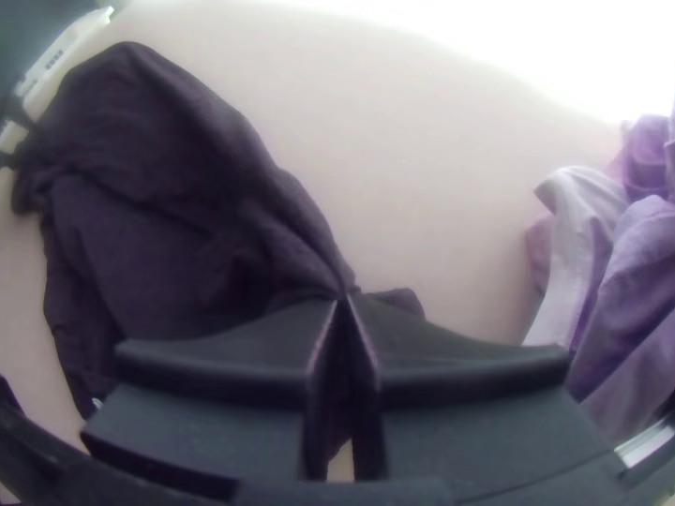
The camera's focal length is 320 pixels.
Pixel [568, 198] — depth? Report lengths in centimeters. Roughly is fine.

16 centimeters

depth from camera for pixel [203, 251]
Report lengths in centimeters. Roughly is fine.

22 centimeters

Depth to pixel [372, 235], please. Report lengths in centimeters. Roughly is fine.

23 centimeters

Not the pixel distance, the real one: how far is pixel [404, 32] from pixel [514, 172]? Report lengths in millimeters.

207 millimeters

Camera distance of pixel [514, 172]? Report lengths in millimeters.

232 millimeters

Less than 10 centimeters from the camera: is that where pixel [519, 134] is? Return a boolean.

False

